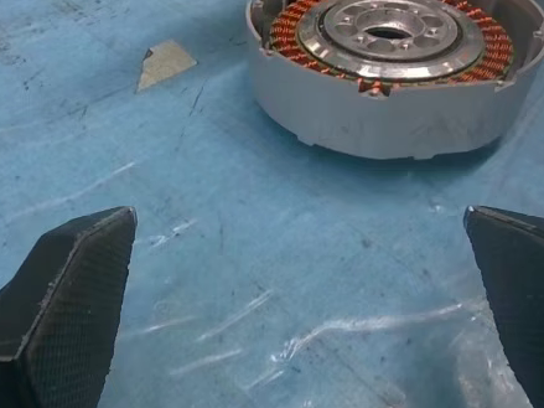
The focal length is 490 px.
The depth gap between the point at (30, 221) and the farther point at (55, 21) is 8.1 centimeters.
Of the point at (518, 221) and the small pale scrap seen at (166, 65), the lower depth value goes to the point at (518, 221).
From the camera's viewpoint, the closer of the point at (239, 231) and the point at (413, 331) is the point at (413, 331).
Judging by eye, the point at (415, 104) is 12.8 centimeters from the camera.
